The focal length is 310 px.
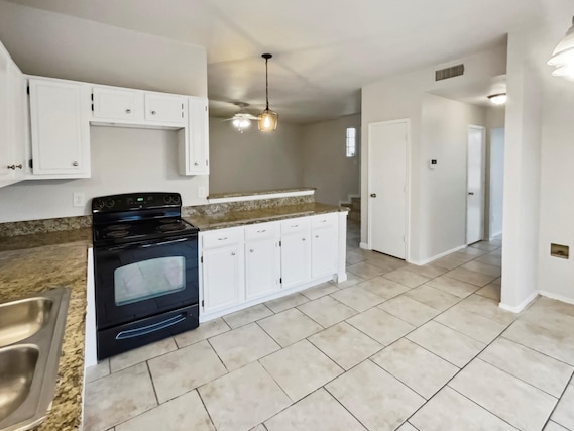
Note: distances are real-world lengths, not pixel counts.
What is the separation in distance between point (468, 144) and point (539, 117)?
197 centimetres

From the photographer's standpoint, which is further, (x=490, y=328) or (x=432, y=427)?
(x=490, y=328)

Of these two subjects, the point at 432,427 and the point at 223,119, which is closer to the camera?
the point at 432,427

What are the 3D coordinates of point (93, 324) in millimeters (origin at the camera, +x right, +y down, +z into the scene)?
(-1387, 779, 2176)

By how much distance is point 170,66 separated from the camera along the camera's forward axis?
3.05 meters

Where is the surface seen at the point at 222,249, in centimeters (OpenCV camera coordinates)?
(-58, 31, 278)

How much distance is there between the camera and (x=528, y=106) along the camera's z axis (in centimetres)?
303

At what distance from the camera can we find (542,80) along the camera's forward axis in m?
3.24

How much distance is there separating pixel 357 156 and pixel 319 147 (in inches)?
51.1

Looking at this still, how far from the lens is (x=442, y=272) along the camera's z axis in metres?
4.22

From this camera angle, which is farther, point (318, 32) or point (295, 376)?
point (318, 32)

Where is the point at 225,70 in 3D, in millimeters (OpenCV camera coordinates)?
(-823, -1925, 4117)

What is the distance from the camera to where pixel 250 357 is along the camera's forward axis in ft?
7.63

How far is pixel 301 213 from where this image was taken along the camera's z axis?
3.30 m

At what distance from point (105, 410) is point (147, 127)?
225 centimetres

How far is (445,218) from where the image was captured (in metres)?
4.92

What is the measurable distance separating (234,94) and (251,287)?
12.7 feet

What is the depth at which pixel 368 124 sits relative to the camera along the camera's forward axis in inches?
194

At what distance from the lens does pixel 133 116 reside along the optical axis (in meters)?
2.56

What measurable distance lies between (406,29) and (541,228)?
2.51 m

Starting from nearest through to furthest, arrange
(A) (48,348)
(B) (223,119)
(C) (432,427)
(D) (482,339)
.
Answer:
(A) (48,348) → (C) (432,427) → (D) (482,339) → (B) (223,119)

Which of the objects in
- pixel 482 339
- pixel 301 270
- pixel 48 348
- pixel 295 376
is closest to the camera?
pixel 48 348

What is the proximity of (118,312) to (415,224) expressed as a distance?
3848mm
